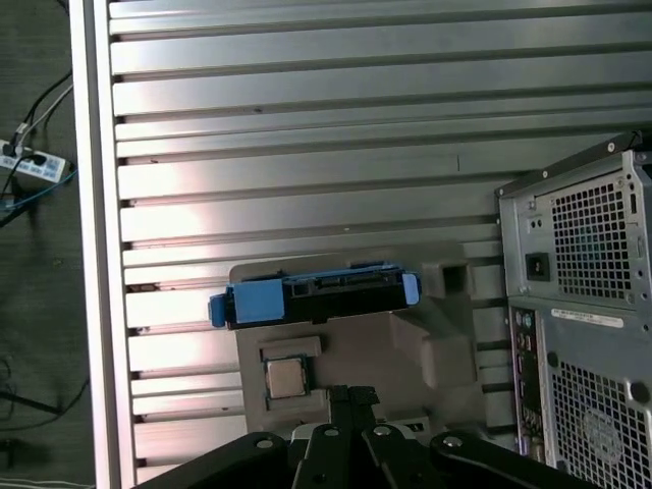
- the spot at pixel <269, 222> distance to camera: 15.0in.
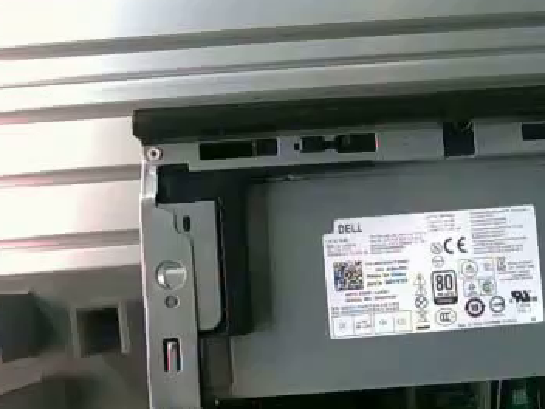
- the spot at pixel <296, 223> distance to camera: 8.7in.
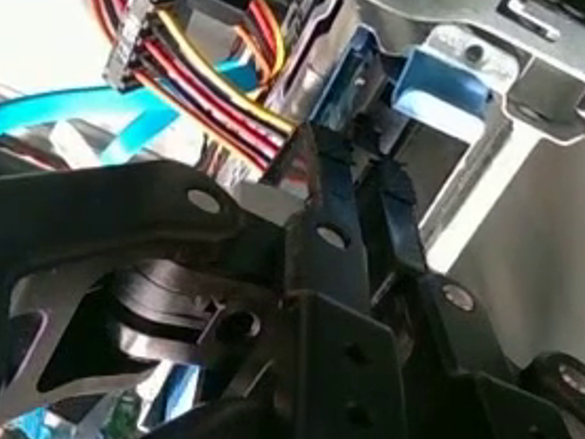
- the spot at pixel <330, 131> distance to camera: 5.8in.
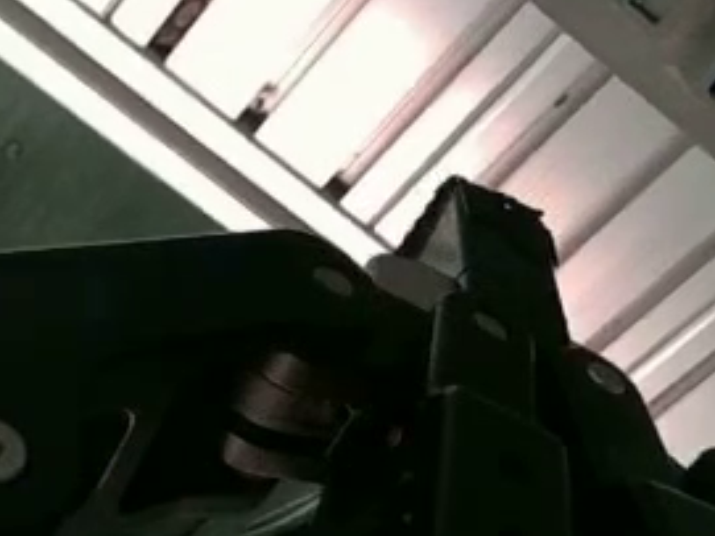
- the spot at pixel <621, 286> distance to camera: 15.8in.
